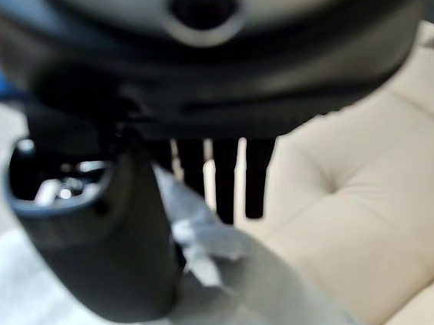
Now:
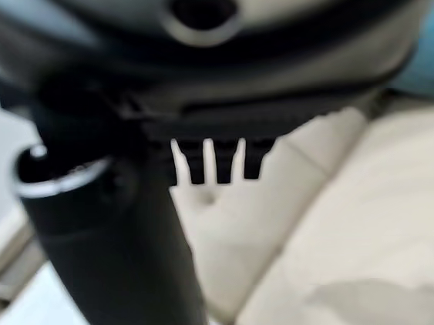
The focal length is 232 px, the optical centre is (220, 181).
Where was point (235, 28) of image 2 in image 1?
moved
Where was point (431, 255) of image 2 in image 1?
out of view
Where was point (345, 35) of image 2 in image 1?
on the gripper
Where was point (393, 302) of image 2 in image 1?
out of view
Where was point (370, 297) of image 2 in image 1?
out of view
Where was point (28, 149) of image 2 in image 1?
on the gripper
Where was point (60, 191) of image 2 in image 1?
moved
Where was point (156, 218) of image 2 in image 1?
on the gripper
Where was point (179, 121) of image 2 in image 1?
on the gripper
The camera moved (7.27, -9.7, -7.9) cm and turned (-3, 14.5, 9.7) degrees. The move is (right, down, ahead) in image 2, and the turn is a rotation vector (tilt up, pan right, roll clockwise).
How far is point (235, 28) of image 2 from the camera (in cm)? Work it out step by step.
Same point in image 1: it moved, so can't triangulate
Estimated depth ≈ 4.4 cm
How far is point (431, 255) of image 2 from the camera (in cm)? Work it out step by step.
Same point in image 1: out of view, so can't triangulate
Estimated depth ≈ 24.3 cm
